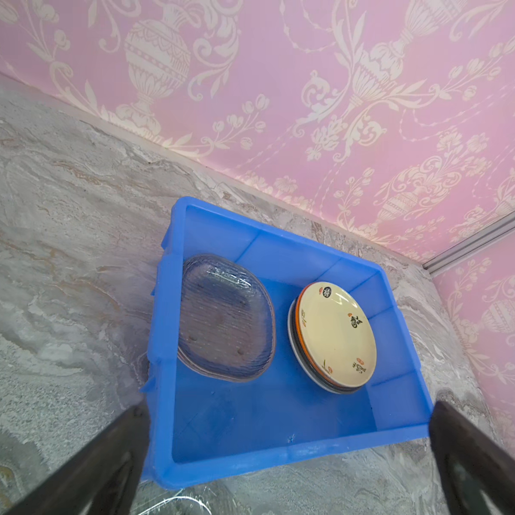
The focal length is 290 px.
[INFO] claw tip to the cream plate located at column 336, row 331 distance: 0.371 m
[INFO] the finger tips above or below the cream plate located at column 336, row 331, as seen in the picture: below
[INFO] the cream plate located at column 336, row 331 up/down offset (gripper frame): down 0.219 m
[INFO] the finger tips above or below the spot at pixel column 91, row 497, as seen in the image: above
